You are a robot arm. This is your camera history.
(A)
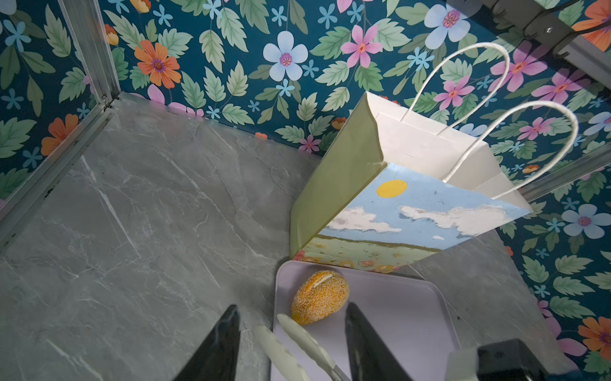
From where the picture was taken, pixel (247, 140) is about 52.3 cm away.
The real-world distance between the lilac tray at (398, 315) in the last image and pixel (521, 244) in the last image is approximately 60.6 cm.
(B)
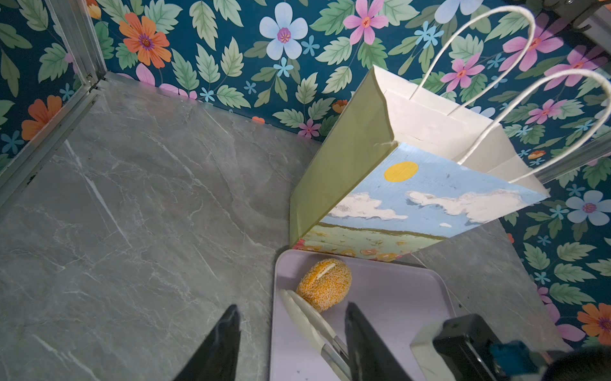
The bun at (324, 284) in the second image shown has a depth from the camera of 32.3 cm.
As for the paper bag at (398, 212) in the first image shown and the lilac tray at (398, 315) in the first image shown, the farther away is the lilac tray.
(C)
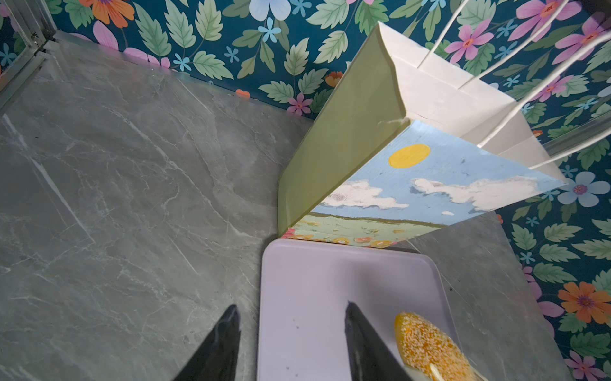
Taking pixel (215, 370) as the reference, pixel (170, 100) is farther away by 31.5 cm.
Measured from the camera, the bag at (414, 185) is 21.4 cm away.
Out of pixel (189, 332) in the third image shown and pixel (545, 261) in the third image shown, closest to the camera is pixel (189, 332) in the third image shown.
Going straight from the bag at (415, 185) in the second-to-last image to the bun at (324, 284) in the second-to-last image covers 18.7 cm.
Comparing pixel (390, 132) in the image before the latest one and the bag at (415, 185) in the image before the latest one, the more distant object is the bag at (415, 185) in the image before the latest one.
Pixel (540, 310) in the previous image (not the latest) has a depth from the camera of 58.5 cm.
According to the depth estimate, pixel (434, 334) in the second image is 15.2 cm from the camera.
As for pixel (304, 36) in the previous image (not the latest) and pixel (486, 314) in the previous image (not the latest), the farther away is pixel (486, 314) in the previous image (not the latest).
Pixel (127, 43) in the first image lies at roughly 40.5 cm from the camera.
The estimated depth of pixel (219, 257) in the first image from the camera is 35.2 cm.
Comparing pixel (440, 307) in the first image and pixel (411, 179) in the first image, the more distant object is pixel (440, 307) in the first image.
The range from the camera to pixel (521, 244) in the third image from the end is 73.7 cm.
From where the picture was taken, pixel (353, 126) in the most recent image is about 20.2 cm away.
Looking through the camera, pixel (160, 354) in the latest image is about 23.4 cm away.
